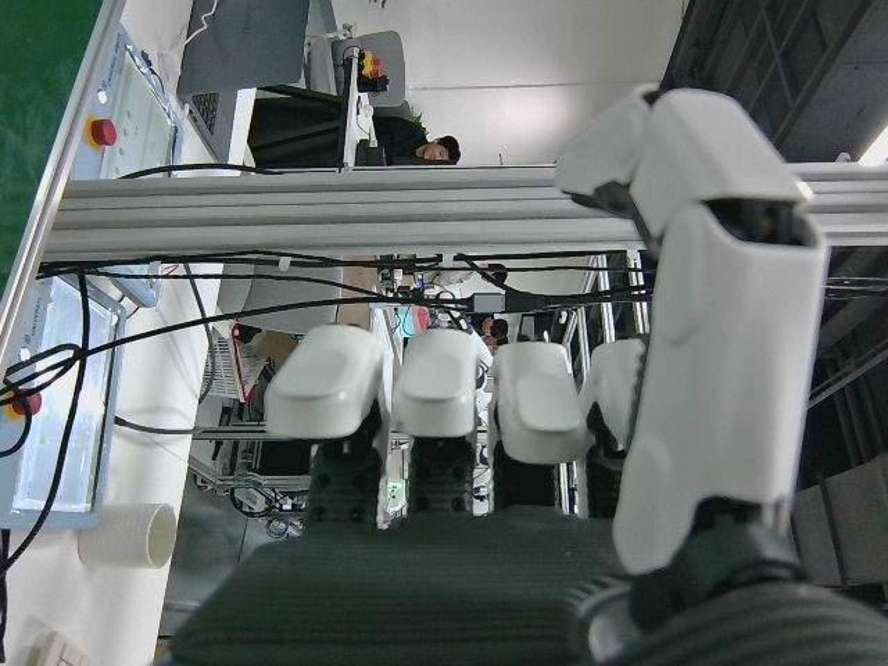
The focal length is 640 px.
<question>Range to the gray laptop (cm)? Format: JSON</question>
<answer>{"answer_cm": 112.4}</answer>
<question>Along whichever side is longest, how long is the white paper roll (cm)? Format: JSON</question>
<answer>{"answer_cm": 13.0}</answer>
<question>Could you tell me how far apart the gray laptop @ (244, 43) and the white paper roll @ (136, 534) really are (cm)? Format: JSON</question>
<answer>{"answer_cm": 82.5}</answer>
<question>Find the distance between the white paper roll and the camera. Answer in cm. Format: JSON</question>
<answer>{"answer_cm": 83.2}</answer>
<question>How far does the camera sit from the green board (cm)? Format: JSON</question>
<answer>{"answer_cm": 34.9}</answer>
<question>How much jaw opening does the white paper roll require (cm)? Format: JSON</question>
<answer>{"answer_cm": 7.8}</answer>
